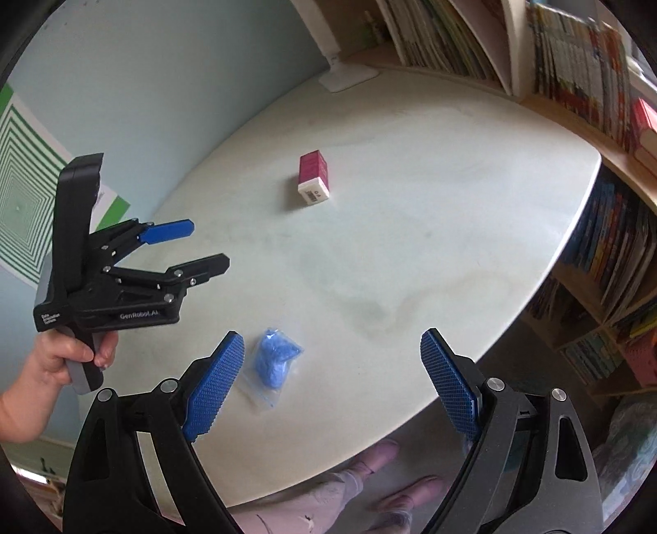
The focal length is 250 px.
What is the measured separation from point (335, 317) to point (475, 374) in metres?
0.16

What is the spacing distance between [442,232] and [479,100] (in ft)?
0.85

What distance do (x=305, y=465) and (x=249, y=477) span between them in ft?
0.24

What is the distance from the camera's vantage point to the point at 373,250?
23.7 centimetres

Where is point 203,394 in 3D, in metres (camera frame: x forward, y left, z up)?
(0.071, 0.045, -0.044)

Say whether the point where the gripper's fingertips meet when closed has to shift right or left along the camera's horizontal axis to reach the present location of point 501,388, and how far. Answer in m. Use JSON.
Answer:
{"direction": "right", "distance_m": 0.056}

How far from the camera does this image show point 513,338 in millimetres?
705

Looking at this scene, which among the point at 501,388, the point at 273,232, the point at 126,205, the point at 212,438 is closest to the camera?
the point at 501,388

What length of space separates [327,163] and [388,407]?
298 millimetres

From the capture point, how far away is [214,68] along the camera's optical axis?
0.41 meters

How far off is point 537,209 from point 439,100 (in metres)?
0.24

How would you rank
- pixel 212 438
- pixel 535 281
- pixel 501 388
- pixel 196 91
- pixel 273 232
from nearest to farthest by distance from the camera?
pixel 501 388
pixel 535 281
pixel 212 438
pixel 273 232
pixel 196 91

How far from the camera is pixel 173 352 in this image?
0.29m

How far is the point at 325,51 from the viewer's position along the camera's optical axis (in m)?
0.41

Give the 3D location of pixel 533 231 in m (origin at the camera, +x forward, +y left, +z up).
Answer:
(0.176, -0.187, 0.034)

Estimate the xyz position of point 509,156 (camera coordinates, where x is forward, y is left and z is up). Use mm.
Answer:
(216, -204, 128)

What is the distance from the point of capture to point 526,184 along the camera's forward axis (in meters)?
0.20

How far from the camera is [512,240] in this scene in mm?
183

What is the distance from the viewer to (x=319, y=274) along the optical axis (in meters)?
0.25

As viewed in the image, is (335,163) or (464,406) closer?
(464,406)

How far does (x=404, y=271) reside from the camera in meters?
0.21

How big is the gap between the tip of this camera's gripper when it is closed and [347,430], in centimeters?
10.6

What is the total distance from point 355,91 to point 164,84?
1.458ft

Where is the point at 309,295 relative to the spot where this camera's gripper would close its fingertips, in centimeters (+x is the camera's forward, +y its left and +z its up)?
(11.4, 2.2, 0.9)

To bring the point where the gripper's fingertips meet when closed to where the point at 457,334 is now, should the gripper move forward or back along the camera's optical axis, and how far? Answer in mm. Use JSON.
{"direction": "forward", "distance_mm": 45}

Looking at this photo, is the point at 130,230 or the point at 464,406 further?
the point at 130,230

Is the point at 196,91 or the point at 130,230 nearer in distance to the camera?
the point at 130,230
